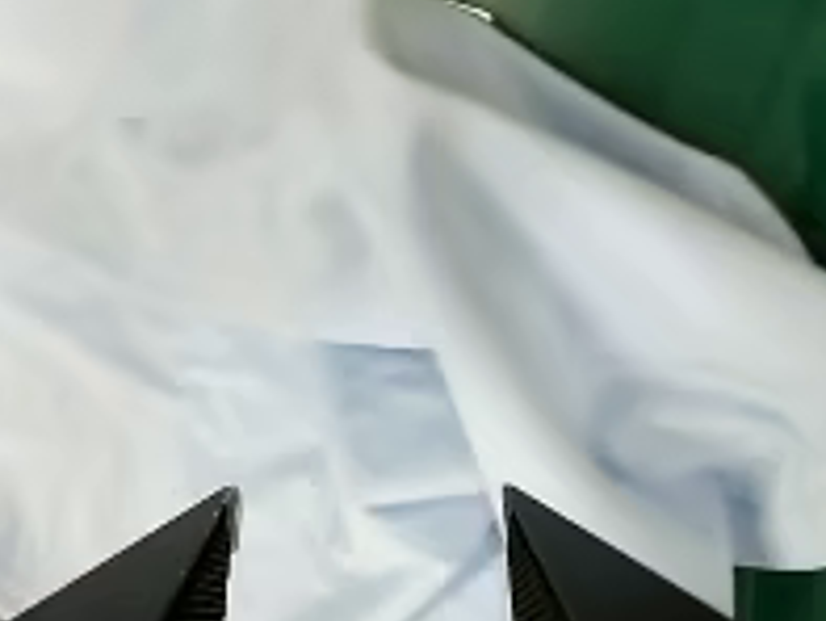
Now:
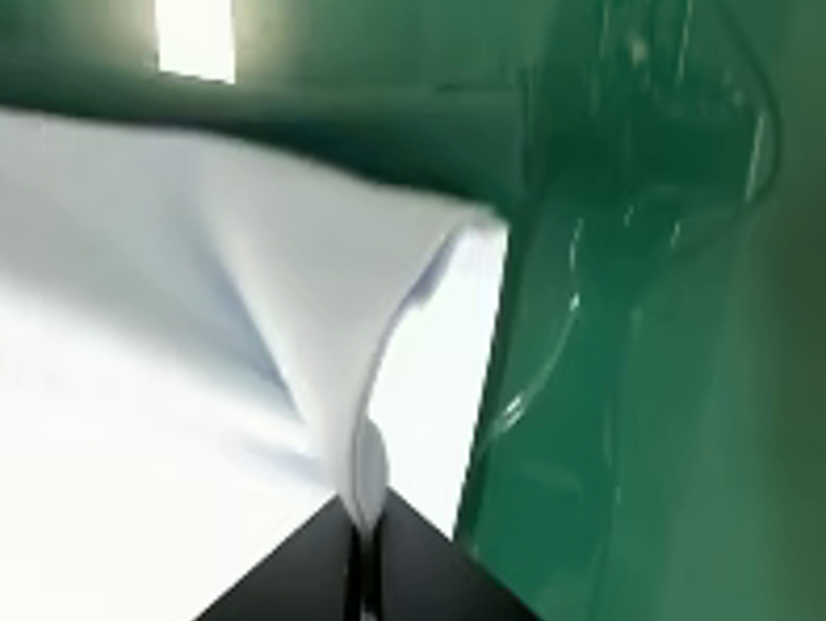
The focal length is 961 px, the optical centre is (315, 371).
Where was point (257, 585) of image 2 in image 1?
on the gripper
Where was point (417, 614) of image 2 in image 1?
on the gripper
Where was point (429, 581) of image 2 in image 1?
on the gripper
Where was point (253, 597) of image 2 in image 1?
on the gripper
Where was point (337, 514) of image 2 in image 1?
on the gripper
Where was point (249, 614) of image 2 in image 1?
on the gripper
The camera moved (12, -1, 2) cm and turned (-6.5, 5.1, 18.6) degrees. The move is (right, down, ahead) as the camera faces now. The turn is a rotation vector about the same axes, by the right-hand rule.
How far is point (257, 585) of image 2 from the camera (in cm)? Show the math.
Same point in image 1: it moves with the camera, so can't triangulate
Estimated depth ~ 12.5 cm
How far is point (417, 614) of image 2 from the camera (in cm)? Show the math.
Same point in image 1: it moves with the camera, so can't triangulate
Estimated depth ~ 12.3 cm
